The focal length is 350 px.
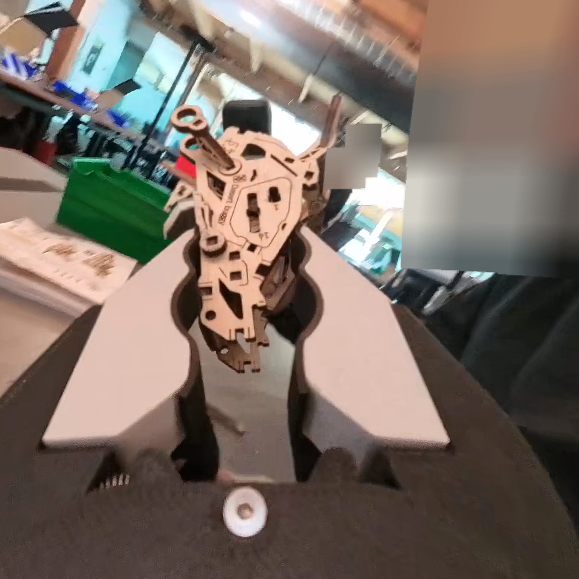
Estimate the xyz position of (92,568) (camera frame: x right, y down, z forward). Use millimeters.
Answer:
(-25, 34, 44)

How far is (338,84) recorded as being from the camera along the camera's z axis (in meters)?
4.079

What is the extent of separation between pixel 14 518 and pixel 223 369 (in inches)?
14.93

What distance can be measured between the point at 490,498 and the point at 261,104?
31.1 centimetres

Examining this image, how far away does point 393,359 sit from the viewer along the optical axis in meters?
0.082

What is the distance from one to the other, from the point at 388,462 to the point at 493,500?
1.5cm

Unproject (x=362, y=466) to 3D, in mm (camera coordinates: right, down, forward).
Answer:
(13, 32, 70)

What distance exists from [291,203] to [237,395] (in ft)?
1.011

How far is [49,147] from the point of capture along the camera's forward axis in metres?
2.954

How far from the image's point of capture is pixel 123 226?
525 mm

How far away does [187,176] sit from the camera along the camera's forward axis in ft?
5.627

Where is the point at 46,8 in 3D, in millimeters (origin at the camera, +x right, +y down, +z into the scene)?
(-1475, -1709, 1857)

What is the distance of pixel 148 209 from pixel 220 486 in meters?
0.532

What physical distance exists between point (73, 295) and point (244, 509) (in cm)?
36.2

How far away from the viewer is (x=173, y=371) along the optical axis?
0.073 meters

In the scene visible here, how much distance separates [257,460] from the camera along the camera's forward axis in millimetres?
319

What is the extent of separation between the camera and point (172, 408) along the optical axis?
0.223 ft

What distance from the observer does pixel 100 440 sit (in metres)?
0.060
